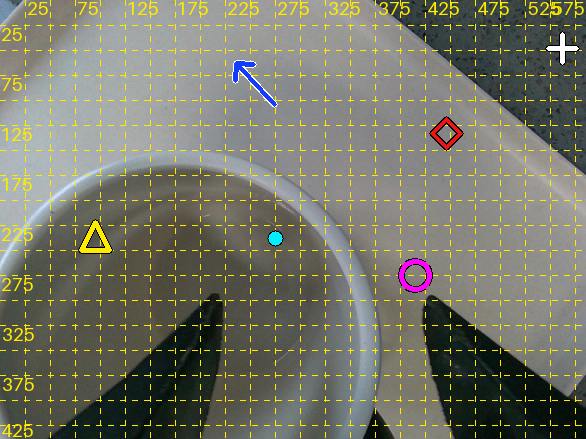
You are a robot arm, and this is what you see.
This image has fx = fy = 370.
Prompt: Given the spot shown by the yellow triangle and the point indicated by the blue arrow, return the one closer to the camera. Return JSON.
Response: {"value": "spot shown by the yellow triangle"}

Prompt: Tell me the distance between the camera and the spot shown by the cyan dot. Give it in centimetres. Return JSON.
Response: {"value_cm": 17.1}

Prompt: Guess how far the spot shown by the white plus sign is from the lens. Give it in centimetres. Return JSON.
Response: {"value_cm": 18.6}

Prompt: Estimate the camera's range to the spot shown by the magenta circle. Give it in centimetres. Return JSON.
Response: {"value_cm": 17.4}

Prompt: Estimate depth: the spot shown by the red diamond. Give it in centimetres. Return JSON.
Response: {"value_cm": 17.9}

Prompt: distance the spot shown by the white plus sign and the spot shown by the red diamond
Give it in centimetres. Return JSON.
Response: {"value_cm": 7.8}

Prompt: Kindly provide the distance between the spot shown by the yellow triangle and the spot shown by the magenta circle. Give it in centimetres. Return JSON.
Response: {"value_cm": 13.6}

